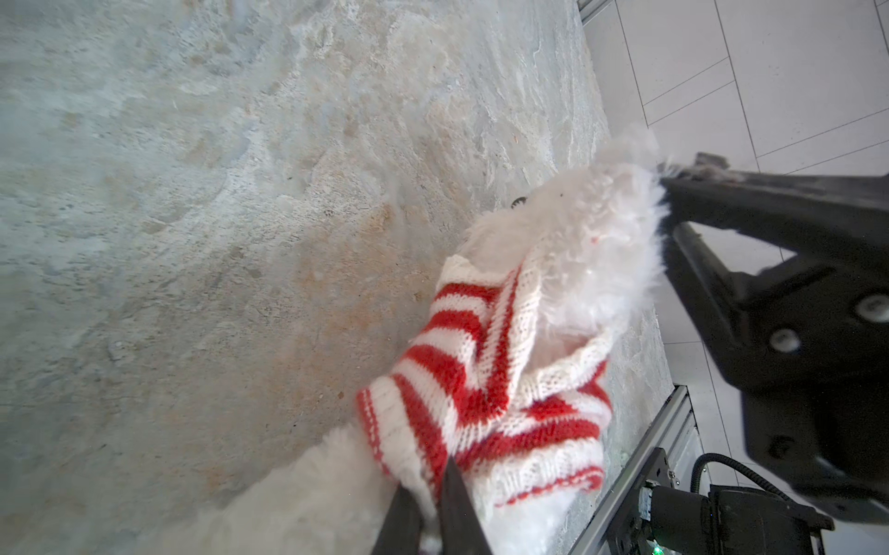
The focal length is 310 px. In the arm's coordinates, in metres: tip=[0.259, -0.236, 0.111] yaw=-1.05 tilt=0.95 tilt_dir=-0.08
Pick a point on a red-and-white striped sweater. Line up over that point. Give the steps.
Red-and-white striped sweater: pixel (480, 375)
Where the gripper would land: (309, 436)
Error right in the picture ≈ 0.010 m
Error up in the picture ≈ 0.026 m
Picture right, in the arm's axes = (cos(yaw), sin(yaw)) = (cos(-1.05), sin(-1.05)) = (0.498, -0.867)
Picture up, in the arm's axes = (-sin(yaw), cos(yaw)) = (0.867, 0.498)
Move = error right · picture right + error up · picture up = 0.010 · (0.498, -0.867) + 0.026 · (0.867, 0.498) = (0.028, 0.004) m
Target = tip + move = (0.259, -0.236) + (0.028, 0.004) = (0.287, -0.232) m
Length of the move = √(0.028² + 0.004²) = 0.028 m
Lined up before the move (within 0.02 m)? 0.028 ≥ 0.02, so no
